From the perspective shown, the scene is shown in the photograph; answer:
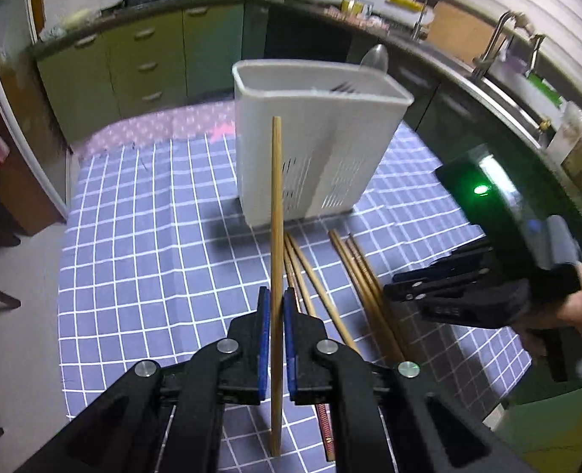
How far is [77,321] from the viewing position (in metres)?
0.189

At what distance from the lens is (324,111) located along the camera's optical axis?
17.1 cm

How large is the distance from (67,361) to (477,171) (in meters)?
0.363

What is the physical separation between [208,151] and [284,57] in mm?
1177

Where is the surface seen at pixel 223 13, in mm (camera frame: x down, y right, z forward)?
(-1347, -380, 1110)

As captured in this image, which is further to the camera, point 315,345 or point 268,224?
point 268,224

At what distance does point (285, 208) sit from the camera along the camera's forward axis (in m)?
0.270

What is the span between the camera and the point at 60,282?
0.671 ft

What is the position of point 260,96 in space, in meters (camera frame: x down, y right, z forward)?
(-0.088, -0.018, 0.148)

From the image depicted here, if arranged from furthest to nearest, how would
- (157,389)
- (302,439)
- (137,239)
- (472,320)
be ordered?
(137,239)
(302,439)
(472,320)
(157,389)

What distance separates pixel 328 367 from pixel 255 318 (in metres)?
0.036

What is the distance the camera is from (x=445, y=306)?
5.73 inches

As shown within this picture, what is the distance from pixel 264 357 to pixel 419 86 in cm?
93.7

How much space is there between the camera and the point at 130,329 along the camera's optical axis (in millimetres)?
202

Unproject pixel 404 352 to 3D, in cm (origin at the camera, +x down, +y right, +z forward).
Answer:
(11.8, 11.7, 23.1)

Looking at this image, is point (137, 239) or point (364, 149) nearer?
point (364, 149)

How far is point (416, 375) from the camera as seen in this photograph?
6.5 centimetres

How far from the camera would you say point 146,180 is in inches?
11.65

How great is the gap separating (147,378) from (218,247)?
207 mm

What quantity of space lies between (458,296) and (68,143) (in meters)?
1.931

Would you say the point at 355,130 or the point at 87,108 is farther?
the point at 87,108

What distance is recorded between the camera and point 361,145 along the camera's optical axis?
21.6 centimetres

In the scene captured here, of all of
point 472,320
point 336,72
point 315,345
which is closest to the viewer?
point 315,345
